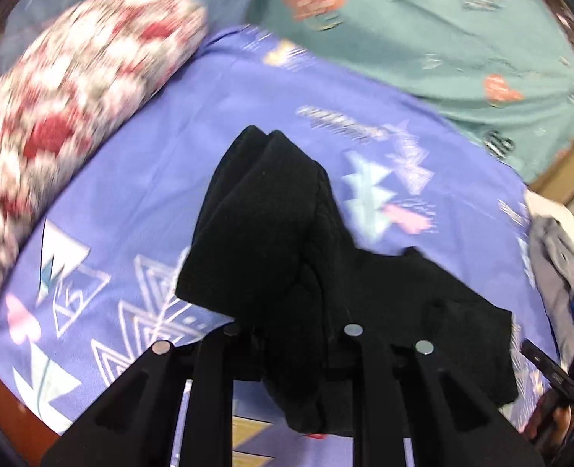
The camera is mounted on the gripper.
I need to know which of the limp peaked drape at 261,220 and the spot at 261,414 is farther from the camera. -> spot at 261,414
I need to know which of the spot at 391,48 and the spot at 132,322 is farther from the camera. -> spot at 391,48
I need to know which of the spot at 249,60 and the spot at 201,357 is farther from the camera. -> spot at 249,60
I need to know which of the spot at 211,129 and the spot at 395,283 is farther from the camera. -> spot at 211,129
Give an estimate of the distance between the limp peaked drape at 261,220 and the spot at 211,129. (in inches) -> 10.2
